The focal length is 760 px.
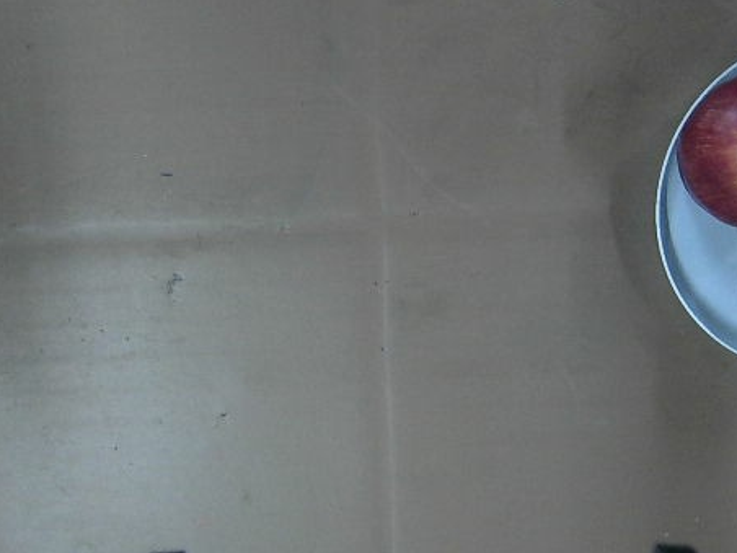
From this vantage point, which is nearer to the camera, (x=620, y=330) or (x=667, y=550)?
(x=667, y=550)

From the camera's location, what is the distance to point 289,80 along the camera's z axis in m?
0.422

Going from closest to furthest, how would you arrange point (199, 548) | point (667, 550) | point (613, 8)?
point (667, 550)
point (613, 8)
point (199, 548)

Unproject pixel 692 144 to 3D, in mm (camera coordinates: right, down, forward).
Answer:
(161, -66, 381)

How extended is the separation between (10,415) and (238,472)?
0.138m

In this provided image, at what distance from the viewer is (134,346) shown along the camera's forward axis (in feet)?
1.427

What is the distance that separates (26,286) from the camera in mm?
431

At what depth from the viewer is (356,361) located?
17.21 inches

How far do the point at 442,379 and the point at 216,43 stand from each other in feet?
0.747

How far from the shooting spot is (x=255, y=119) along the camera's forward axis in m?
0.423

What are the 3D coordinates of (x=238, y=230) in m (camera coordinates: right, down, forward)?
(-0.074, -0.026, 0.429)

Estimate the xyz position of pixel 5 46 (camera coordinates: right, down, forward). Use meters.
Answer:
(-0.201, -0.127, 0.418)

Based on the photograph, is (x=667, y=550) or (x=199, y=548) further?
(x=199, y=548)

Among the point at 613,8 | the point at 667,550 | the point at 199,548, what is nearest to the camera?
the point at 667,550

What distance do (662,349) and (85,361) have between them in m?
0.334

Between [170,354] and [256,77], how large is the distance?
165 millimetres

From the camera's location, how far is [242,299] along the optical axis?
1.421 ft

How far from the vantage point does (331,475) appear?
444mm

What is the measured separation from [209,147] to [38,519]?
243mm

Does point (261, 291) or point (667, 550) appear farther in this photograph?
point (261, 291)

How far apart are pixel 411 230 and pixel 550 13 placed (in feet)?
0.459

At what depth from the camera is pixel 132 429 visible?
0.440 m

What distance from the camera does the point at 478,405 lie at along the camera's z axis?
0.440m
